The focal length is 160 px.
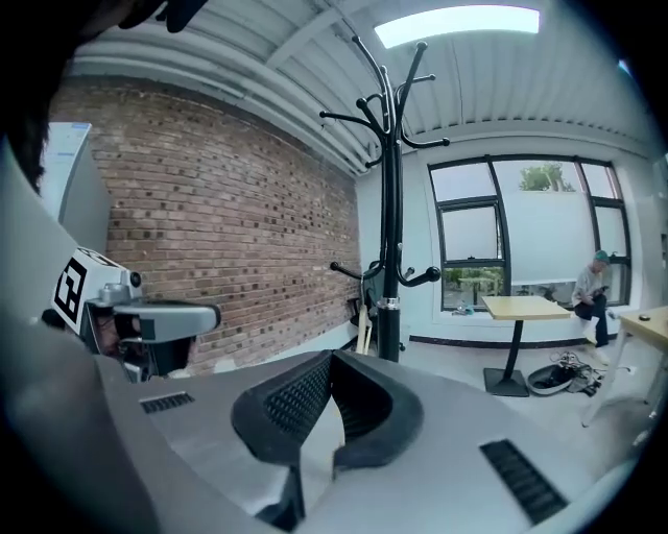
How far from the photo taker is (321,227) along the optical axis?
1.73m

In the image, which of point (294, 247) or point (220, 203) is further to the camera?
point (294, 247)

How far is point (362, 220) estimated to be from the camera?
238.4 centimetres

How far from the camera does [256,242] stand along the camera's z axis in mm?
1127

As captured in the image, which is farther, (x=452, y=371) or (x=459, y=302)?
(x=459, y=302)

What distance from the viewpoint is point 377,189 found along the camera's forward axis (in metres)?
2.23

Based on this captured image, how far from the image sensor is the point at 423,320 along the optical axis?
1969 mm

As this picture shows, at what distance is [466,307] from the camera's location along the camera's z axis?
1799 millimetres

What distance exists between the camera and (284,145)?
1.30m

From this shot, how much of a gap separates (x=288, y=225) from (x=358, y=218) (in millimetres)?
1370

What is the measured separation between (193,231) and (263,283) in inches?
24.45

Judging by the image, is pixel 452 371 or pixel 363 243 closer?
pixel 452 371

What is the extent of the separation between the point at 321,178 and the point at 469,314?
8.542 feet

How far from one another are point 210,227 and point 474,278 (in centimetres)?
300.1

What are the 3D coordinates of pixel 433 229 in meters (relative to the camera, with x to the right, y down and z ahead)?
(1.287, -0.527, 1.857)

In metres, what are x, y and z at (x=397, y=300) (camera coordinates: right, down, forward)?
(0.132, 0.068, 0.326)

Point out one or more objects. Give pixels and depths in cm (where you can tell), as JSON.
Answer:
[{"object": "hanger", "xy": [363, 325]}, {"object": "coat rack", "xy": [389, 209], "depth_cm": 30.7}]

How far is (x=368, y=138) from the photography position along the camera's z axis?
188.9 centimetres
